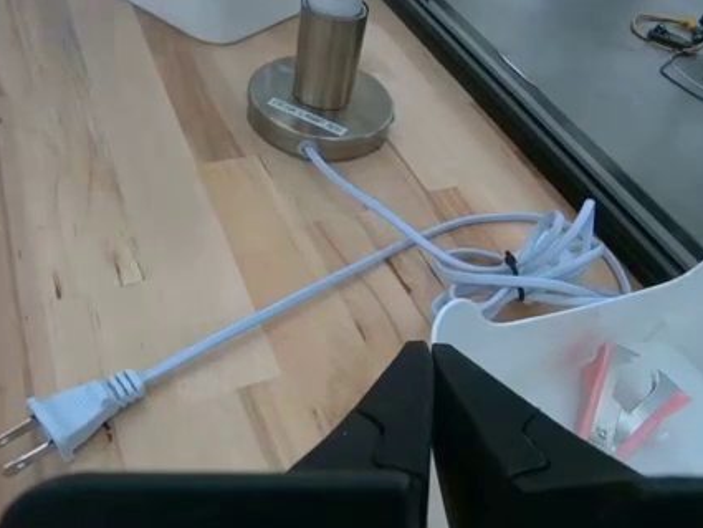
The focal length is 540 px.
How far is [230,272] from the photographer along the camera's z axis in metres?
0.277

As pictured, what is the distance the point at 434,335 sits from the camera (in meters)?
0.176

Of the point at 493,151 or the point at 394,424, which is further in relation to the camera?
the point at 493,151

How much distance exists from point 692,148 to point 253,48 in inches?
92.06

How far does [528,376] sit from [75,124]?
29.3 cm

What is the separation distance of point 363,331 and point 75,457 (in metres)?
0.131

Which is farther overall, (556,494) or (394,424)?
(394,424)

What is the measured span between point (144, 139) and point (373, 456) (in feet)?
1.026

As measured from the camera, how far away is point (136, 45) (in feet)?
1.293

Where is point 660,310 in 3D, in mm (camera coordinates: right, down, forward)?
(153, 23, 258)

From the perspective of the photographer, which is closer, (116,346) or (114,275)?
(116,346)

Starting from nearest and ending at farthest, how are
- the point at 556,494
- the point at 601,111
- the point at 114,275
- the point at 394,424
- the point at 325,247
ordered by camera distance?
1. the point at 556,494
2. the point at 394,424
3. the point at 114,275
4. the point at 325,247
5. the point at 601,111

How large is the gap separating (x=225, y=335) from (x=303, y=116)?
0.160 metres

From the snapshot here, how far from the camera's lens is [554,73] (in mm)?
2382

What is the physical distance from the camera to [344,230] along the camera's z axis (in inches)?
12.14

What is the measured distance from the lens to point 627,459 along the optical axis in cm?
23.8

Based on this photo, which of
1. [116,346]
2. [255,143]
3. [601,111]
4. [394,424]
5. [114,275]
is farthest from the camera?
[601,111]

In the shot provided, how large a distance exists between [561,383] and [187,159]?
9.55 inches

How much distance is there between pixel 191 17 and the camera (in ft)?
1.305

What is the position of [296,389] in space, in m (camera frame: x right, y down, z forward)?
(-0.024, 0.056, 0.241)

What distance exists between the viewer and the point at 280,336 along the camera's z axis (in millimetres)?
257

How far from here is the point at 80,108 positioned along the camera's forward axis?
0.340 m

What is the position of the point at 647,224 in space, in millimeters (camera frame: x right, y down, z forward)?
(184, -25, 324)
